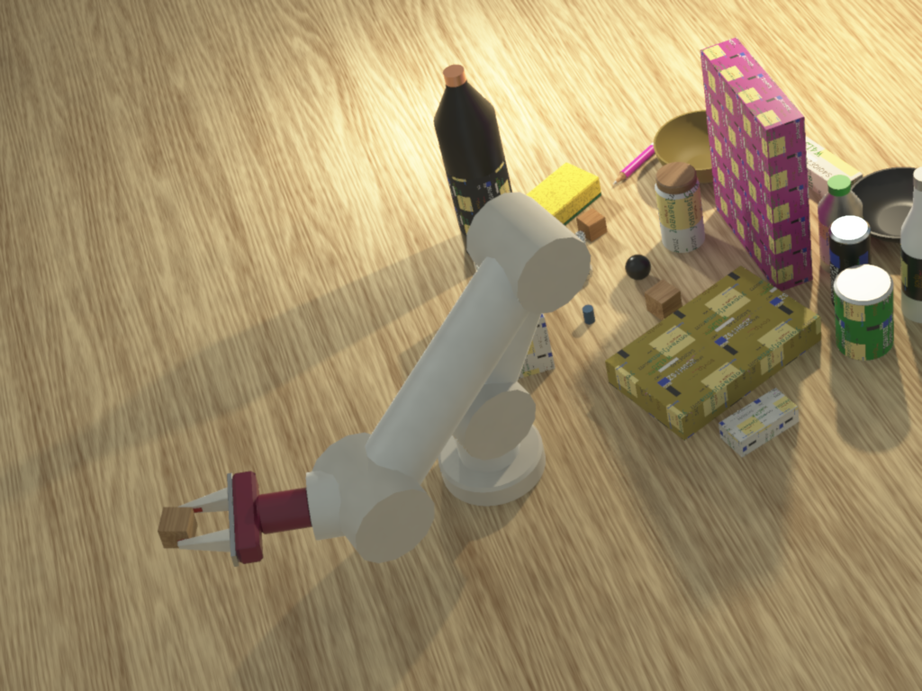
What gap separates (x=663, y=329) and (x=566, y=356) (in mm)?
143

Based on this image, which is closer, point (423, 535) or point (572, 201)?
point (423, 535)

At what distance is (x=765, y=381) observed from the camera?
7.006ft

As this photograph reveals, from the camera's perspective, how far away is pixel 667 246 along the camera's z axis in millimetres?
2338

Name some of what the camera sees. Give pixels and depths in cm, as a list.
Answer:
- box (758, 163): 212.4 cm
- block (663, 300): 222.9 cm

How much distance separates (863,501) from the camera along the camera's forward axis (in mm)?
1969

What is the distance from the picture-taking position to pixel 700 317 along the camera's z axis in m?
2.178

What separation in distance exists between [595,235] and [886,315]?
48.1 cm

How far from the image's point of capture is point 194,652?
1998 millimetres

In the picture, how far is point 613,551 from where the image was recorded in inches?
78.21

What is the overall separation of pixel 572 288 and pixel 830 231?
407mm

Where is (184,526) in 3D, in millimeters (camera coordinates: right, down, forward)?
(-315, 206, 1855)

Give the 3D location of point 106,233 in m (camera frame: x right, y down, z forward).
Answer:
(-0.570, -0.180, 2.626)

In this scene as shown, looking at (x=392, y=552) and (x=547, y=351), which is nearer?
(x=392, y=552)

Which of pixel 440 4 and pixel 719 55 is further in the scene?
pixel 440 4

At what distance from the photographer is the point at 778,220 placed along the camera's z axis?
7.079 feet

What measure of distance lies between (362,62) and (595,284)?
744mm

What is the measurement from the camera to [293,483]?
2165mm
